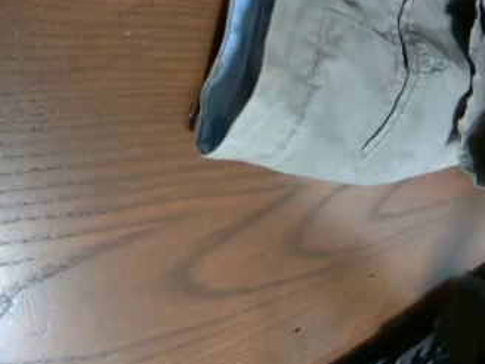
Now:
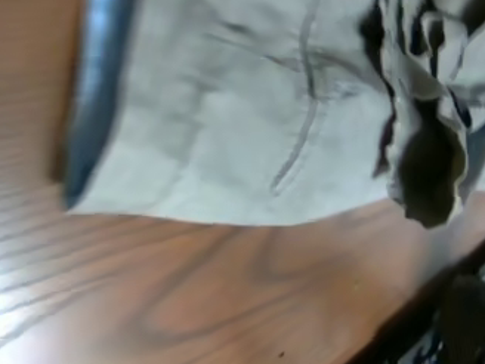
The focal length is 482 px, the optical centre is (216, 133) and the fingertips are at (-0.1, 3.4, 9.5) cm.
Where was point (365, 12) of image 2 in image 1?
out of view
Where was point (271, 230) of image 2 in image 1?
[314, 206]
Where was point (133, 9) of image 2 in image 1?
out of view
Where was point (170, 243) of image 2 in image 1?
[226, 201]
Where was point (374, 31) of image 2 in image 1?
[458, 17]
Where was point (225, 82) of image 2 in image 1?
[340, 50]
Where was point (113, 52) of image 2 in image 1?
[254, 19]
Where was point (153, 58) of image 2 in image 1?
[287, 26]
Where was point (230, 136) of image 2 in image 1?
[339, 99]
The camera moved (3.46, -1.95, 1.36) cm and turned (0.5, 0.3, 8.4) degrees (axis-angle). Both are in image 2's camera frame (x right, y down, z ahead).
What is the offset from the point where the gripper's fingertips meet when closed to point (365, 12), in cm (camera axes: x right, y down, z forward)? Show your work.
Match in image 1: out of view, so can't triangulate
Depth by eye ≈ 29.5 cm
Right of the camera = (x - centre x) · depth / focal length = (365 - 216) · 29.5 / 482 = 9.1 cm
Down from the camera = (y - centre y) · depth / focal length = (12 - 133) · 29.5 / 482 = -7.4 cm
From the fingertips = (right, down, depth) - fingertips = (9.1, -7.4, 29.5) - (-0.1, 3.4, 9.5) = (9.2, -10.8, 20.0) cm
Between the fingers? no
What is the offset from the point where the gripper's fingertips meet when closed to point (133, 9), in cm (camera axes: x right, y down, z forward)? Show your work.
Match in image 1: out of view, so can't triangulate
Depth by eye ≈ 20.3 cm
Right of the camera = (x - centre x) · depth / focal length = (133 - 216) · 20.3 / 482 = -3.5 cm
Down from the camera = (y - centre y) · depth / focal length = (9 - 133) · 20.3 / 482 = -5.2 cm
From the fingertips = (right, down, depth) - fingertips = (-3.5, -5.2, 20.3) - (-0.1, 3.4, 9.5) = (-3.4, -8.6, 10.8) cm
Between the fingers? no
